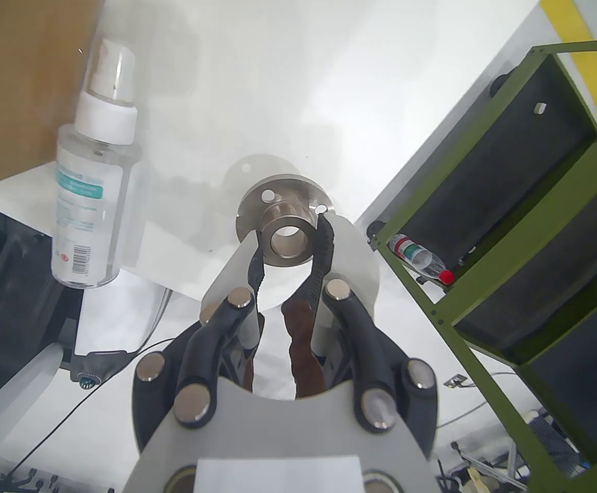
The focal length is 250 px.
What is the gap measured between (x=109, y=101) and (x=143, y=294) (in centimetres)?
57.2

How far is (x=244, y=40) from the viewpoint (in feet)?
0.399

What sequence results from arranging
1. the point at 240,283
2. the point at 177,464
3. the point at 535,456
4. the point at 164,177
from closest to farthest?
the point at 177,464 → the point at 240,283 → the point at 164,177 → the point at 535,456

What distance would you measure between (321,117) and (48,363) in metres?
0.811

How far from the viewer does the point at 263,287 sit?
0.210 meters

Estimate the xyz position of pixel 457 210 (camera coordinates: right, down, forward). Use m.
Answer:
(0.484, -0.110, 0.754)

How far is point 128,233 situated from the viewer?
173mm

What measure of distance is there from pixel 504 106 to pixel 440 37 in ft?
2.158

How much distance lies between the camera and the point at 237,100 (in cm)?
13.6

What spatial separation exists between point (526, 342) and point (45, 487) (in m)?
3.447

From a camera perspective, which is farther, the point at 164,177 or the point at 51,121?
the point at 164,177

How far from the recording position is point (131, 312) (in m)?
0.582

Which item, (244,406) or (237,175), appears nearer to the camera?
(244,406)

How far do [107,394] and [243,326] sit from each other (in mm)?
1715

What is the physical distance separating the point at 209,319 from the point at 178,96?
12.7 cm

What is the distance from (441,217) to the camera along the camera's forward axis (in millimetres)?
763

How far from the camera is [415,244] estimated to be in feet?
2.416

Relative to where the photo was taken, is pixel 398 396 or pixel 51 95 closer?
pixel 398 396

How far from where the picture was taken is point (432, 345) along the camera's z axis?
1319 millimetres

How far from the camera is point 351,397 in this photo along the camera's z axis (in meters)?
0.062

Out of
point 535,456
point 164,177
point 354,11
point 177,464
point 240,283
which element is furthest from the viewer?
point 535,456

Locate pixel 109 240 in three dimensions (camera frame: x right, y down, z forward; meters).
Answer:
(-0.116, -0.004, 0.143)

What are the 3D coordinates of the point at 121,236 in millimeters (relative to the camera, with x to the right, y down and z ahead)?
(-115, -6, 153)
